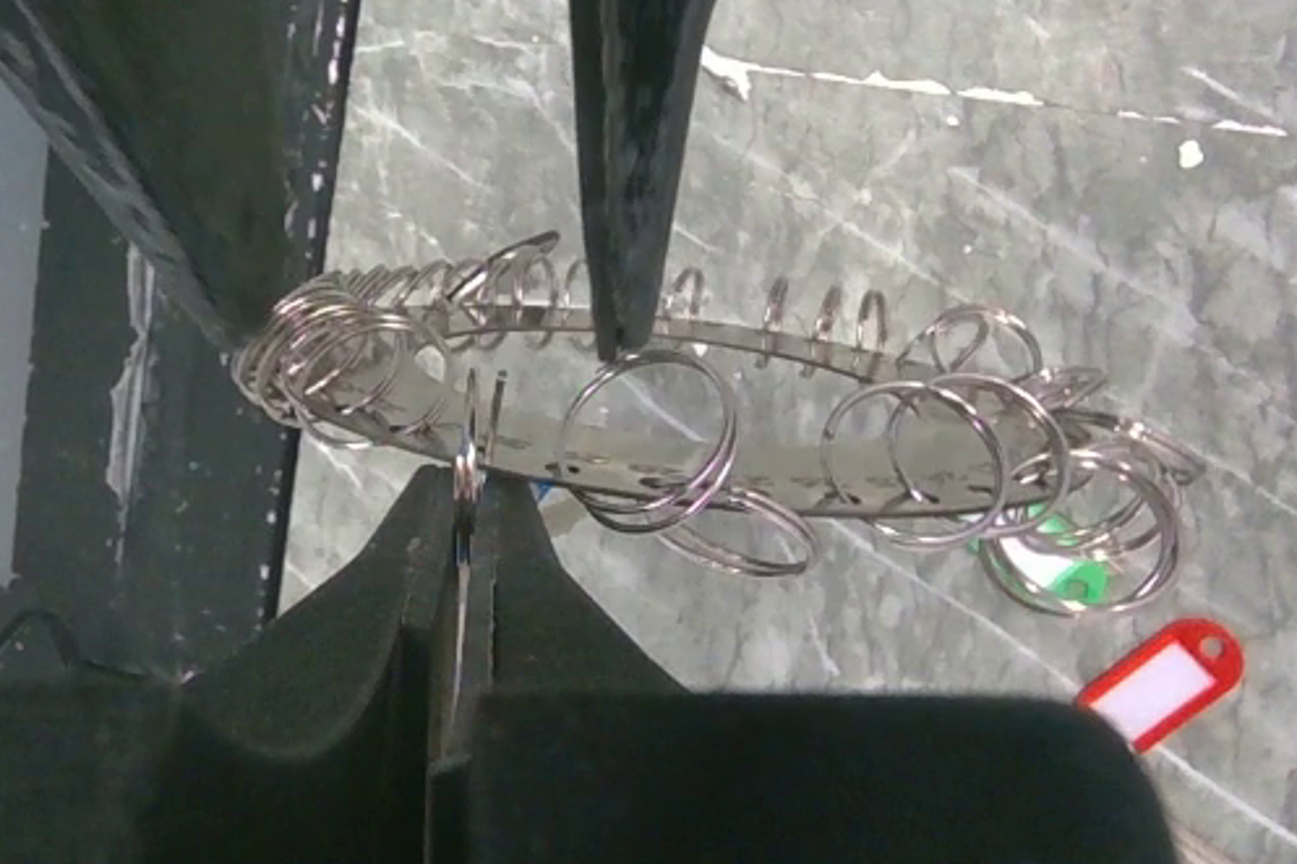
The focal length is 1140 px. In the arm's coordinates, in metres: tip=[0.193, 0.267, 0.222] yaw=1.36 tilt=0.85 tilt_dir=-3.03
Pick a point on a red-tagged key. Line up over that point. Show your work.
Red-tagged key: pixel (1180, 669)
Where the gripper would land: (735, 364)
Gap right in the image ≈ 0.124 m
Gap up in the image ≈ -0.082 m
Image right, in the arm's axes = (cos(yaw), sin(yaw)) = (cos(1.36), sin(1.36)) = (0.209, 0.978)
Image up, in the arm's axes = (-sin(yaw), cos(yaw)) = (-0.978, 0.209)
Move = gap right · image right + gap up · image up = 0.124 · (0.209, 0.978) + (-0.082) · (-0.978, 0.209) = (0.106, 0.104) m
Target = tip + move = (0.193, 0.267) + (0.106, 0.104) = (0.299, 0.371) m
Length of the move = √(0.106² + 0.104²) = 0.148 m
Lined up before the move (within 0.02 m)? 0.148 ≥ 0.02, so no
